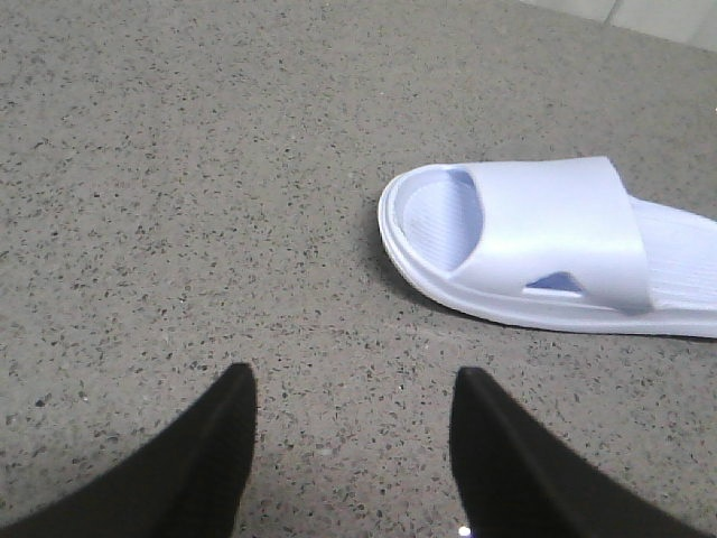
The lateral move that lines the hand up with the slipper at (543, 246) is 0.092 m right.
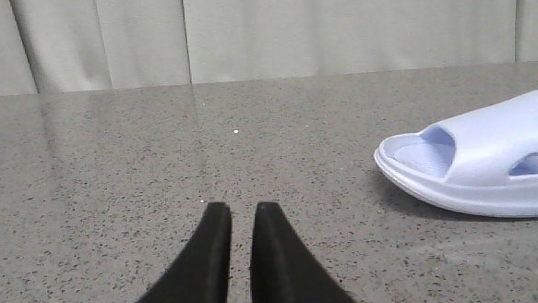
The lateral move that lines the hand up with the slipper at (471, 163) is 0.144 m right.
